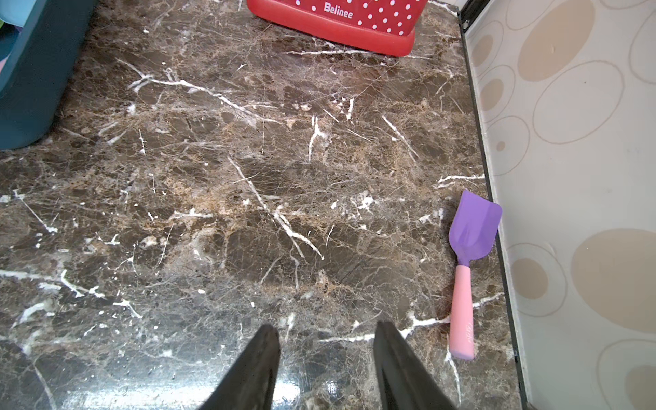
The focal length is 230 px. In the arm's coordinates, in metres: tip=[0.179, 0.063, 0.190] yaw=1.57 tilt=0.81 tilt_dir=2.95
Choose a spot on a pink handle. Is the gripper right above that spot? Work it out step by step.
Pink handle: pixel (461, 339)
Going straight down, the gripper lands at: (296, 303)
Error right in the picture ~ 0.189 m
Error up in the picture ~ -0.034 m
Picture right, in the arm's axes = (cos(yaw), sin(yaw)) = (cos(1.57), sin(1.57)) = (0.001, 1.000)
Picture up, in the arm's axes = (-sin(yaw), cos(yaw)) = (-1.000, 0.001)
Move = error right * picture right + error up * picture up = 0.189 * (0.001, 1.000) + (-0.034) * (-1.000, 0.001) = (0.034, 0.189) m
New position = tip + move = (0.179, 0.063) + (0.034, 0.189) = (0.213, 0.252) m
Length of the move = sqrt(0.034**2 + 0.189**2) = 0.192 m
Lined up (within 0.02 m)? 0.192 >= 0.02, so no
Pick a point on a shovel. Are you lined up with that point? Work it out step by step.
Shovel: pixel (475, 225)
Going straight down, the gripper lands at: (296, 303)
Error right in the picture ~ 0.240 m
Error up in the picture ~ 0.095 m
Picture right, in the arm's axes = (cos(yaw), sin(yaw)) = (cos(1.57), sin(1.57)) = (0.001, 1.000)
Picture up, in the arm's axes = (-sin(yaw), cos(yaw)) = (-1.000, 0.001)
Move = error right * picture right + error up * picture up = 0.240 * (0.001, 1.000) + 0.095 * (-1.000, 0.001) = (-0.095, 0.240) m
New position = tip + move = (0.179, 0.063) + (-0.095, 0.240) = (0.084, 0.303) m
Length of the move = sqrt((-0.095)**2 + 0.240**2) = 0.258 m
Lined up (within 0.02 m)? 0.258 >= 0.02, so no
